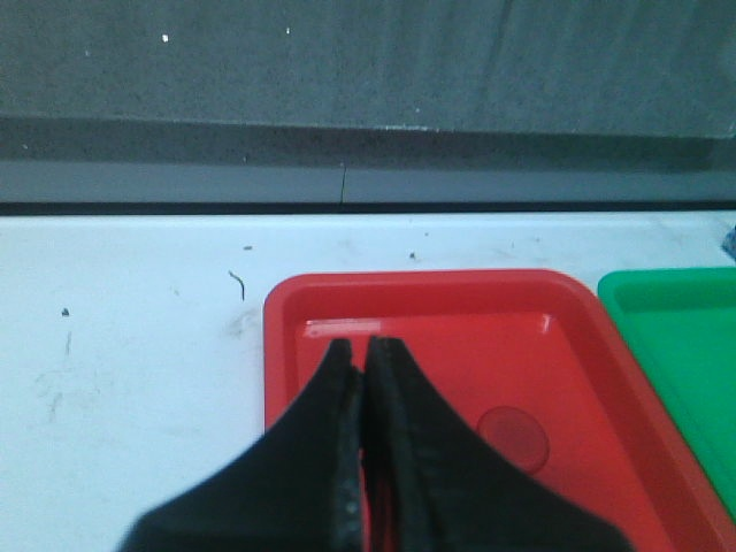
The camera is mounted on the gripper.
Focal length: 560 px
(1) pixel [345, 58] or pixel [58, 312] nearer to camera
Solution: pixel [58, 312]
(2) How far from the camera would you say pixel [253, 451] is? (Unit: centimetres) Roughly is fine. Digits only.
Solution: 8
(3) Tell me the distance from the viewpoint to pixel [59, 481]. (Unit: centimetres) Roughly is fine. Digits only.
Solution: 33
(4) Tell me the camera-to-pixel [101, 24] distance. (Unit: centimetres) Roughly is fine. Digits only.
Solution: 59
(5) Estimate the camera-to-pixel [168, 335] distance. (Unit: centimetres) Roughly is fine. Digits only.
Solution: 42
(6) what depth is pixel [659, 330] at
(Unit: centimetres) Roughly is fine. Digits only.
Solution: 47
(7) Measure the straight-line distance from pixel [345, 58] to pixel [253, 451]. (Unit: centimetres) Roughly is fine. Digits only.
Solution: 57
